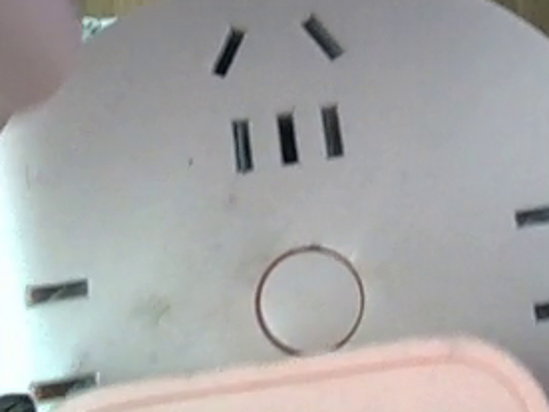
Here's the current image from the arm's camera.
What distance separates the surface at (444, 154) from the surface at (160, 26), in centimetres? No need to be exact.
About 5 cm apart.
Depth reading at the surface at (291, 94), in centimetres? No need to be exact.
Estimated at 11 cm.
the camera and the surface at (102, 122) less than 7 cm apart? Yes or no?
No
Compute the norm of the vector from the surface at (102, 122) to the surface at (363, 188). [centimetres] No need to be exact.
Roughly 4 cm.
The surface at (285, 289) is how far from the surface at (315, 164), in centimetres? No need to be exact.
My estimate is 2 cm.
depth from camera for the surface at (444, 154)
[centimetres] No need to be exact.
Approximately 11 cm.
Is the surface at (363, 188) at less than 5.2 cm from the camera? Yes or no?
No
